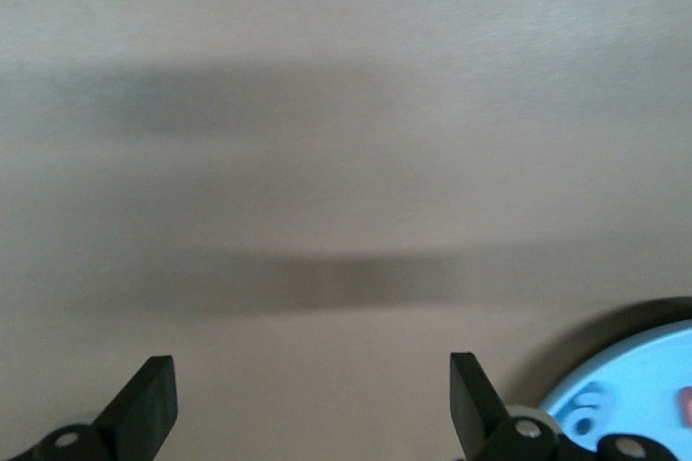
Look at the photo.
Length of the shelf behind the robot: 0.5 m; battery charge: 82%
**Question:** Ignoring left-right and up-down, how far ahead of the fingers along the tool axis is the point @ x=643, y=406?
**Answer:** 6.5 cm in the pointing direction.

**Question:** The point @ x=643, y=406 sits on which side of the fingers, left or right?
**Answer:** Confirmed: right.

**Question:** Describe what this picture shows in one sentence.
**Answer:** Two black gripper fingers reach in over a plain greyish surface, with part of a round, light blue object with raised markings at the lower right.

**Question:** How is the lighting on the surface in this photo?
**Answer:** The lighting is soft and uneven, with blurry darker bands across the surface.

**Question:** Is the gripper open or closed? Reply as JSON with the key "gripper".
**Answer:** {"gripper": "open"}

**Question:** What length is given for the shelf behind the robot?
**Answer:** The shelf behind the robot is given as 0.5 m long.

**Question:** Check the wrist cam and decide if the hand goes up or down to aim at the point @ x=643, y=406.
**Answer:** Looks like down.

